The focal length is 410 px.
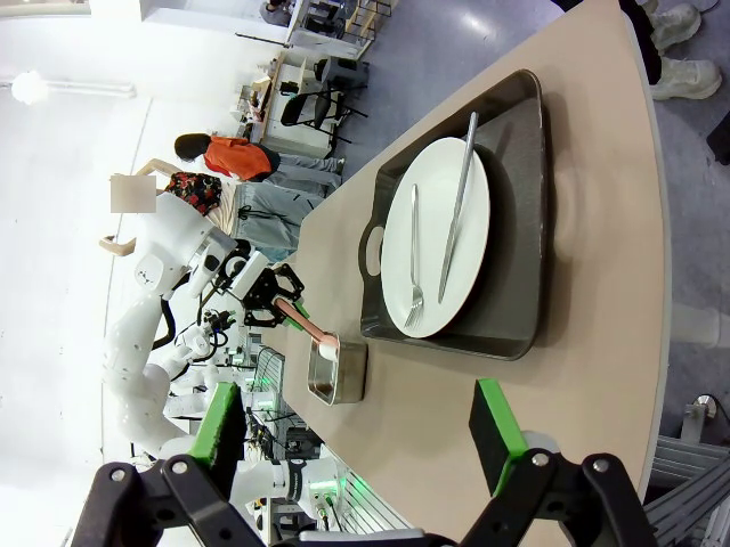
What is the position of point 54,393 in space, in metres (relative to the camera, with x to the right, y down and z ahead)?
(-3.655, 1.326, 3.739)

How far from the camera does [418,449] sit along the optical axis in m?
0.506

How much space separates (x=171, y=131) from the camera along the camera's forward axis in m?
4.573

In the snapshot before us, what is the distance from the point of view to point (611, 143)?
290 millimetres

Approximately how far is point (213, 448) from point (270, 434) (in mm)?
2254

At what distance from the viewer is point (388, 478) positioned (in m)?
0.566

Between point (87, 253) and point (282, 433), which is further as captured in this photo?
point (87, 253)

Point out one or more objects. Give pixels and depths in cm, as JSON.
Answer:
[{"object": "tray", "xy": [518, 284], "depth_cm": 38.3}]

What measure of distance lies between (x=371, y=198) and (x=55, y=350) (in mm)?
4805

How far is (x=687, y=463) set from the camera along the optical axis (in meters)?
0.650

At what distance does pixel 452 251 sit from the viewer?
18.83 inches

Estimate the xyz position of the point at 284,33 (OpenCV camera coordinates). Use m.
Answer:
(-0.794, -2.407, 3.482)

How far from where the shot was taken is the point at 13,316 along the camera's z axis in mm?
3587

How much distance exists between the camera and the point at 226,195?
79.15 inches

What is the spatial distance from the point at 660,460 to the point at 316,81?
14.266 ft

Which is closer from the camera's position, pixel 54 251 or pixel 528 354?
pixel 528 354

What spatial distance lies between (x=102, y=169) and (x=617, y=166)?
533.7 centimetres

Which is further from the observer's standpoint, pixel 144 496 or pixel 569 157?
pixel 569 157
